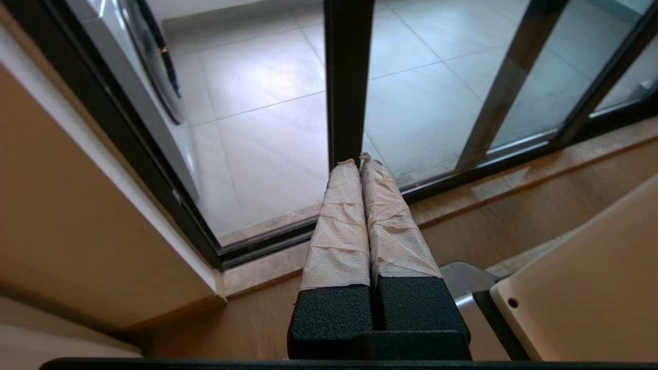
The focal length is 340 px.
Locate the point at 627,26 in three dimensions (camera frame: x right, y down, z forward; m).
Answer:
(0.858, -0.452, 0.964)

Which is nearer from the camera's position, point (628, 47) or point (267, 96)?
point (628, 47)

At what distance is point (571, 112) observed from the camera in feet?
4.121

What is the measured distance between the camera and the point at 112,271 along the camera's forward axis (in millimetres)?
676

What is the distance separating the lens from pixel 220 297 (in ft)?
3.228

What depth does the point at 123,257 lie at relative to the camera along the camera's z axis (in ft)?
2.139

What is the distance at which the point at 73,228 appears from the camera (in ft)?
1.782

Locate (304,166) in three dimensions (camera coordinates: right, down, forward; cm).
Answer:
(-9.4, -7.4, 131.6)

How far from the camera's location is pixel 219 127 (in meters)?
1.437

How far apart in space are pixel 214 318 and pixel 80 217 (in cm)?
59.4

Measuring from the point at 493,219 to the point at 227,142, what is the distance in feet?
3.497

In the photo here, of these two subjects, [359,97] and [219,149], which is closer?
[359,97]

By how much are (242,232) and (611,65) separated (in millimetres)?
1308

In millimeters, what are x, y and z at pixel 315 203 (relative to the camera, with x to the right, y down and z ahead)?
(-45, 63, 1226)

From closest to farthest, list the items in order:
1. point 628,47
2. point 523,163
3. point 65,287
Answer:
point 65,287 < point 628,47 < point 523,163

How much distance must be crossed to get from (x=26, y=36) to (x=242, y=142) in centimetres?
98.8

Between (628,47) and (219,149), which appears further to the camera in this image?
(219,149)

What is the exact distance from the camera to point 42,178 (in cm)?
45.2

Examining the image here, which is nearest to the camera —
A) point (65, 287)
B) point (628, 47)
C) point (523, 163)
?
point (65, 287)

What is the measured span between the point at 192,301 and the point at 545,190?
1.295 metres

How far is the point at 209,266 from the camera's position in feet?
3.235

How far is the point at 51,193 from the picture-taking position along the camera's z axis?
0.477 metres

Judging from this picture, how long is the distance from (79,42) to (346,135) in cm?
52.1
